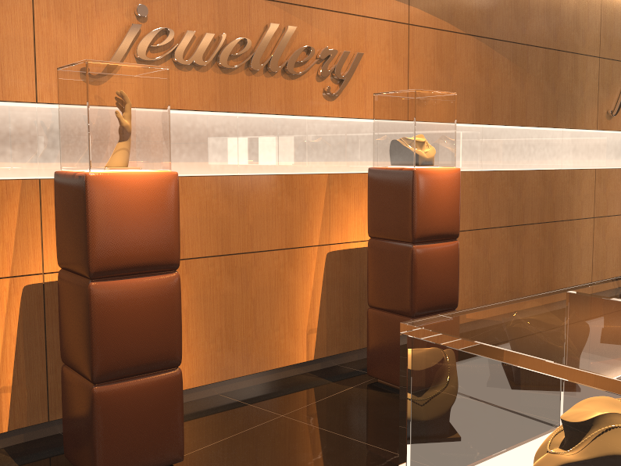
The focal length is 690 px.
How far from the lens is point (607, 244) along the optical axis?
24.2 ft

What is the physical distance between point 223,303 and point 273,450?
1.13 metres

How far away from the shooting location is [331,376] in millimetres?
4995

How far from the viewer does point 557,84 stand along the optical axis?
6588 millimetres

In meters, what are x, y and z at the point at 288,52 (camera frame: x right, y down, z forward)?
(-0.15, -1.22, 4.69)

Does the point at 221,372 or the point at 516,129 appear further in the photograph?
the point at 516,129

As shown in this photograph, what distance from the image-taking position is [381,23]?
5165 millimetres

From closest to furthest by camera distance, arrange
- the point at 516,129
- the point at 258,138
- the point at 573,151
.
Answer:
the point at 258,138, the point at 516,129, the point at 573,151

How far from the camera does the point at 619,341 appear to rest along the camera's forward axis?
129cm

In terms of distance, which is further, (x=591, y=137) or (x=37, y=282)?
(x=591, y=137)

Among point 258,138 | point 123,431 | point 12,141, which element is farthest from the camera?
point 258,138

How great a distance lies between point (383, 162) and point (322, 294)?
3.56 ft

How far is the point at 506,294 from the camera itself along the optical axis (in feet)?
20.9

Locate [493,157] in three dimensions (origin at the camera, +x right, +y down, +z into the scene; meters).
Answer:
(1.63, -0.67, 6.10)

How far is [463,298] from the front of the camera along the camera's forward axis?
601 centimetres

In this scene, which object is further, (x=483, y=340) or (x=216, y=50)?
(x=216, y=50)

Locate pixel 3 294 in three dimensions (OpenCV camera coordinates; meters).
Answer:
(-1.61, 0.32, 3.74)

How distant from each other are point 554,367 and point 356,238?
404cm

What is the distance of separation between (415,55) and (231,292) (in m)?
2.38

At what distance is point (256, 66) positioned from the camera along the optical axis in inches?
177

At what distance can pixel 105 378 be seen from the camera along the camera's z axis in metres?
3.28

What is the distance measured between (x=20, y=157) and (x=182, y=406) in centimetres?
156

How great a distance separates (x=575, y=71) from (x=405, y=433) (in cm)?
616
